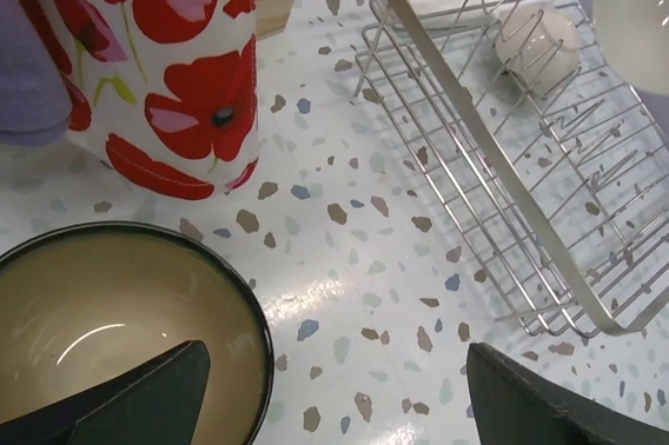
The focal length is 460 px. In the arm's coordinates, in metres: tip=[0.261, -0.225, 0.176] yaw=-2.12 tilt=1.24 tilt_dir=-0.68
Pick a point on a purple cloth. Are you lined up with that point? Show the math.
Purple cloth: pixel (22, 99)
Spot straight below the gripper: (250, 405)
Gap right in the picture ≈ -0.116 m
Gap up in the picture ≈ 0.096 m
Picture right, in the arm's axes = (cos(yaw), sin(yaw)) = (cos(-2.12), sin(-2.12)) = (-0.522, -0.853)
Picture up, in the arm's axes = (-sin(yaw), cos(yaw)) = (0.853, -0.522)
Move = gap right × picture right + gap up × picture up = -0.116 × (-0.522, -0.853) + 0.096 × (0.853, -0.522) = (0.142, 0.049) m
Goal = tip + move = (0.261, -0.225) + (0.142, 0.049) = (0.403, -0.176) m
Length of the move = √(0.142² + 0.049²) = 0.150 m
Lined up (within 0.02 m)? 0.150 ≥ 0.02, so no
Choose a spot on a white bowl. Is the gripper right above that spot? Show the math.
White bowl: pixel (534, 31)
Spot straight below the gripper: (250, 405)
Gap right in the picture ≈ 0.223 m
Gap up in the picture ≈ 0.346 m
Picture right, in the arm's axes = (cos(yaw), sin(yaw)) = (cos(-2.12), sin(-2.12)) = (-0.522, -0.853)
Picture up, in the arm's axes = (-sin(yaw), cos(yaw)) = (0.853, -0.522)
Move = gap right × picture right + gap up × picture up = 0.223 × (-0.522, -0.853) + 0.346 × (0.853, -0.522) = (0.179, -0.371) m
Goal = tip + move = (0.261, -0.225) + (0.179, -0.371) = (0.440, -0.596) m
Length of the move = √(0.179² + (-0.371)²) = 0.412 m
Lined up (within 0.02 m)? 0.412 ≥ 0.02, so no
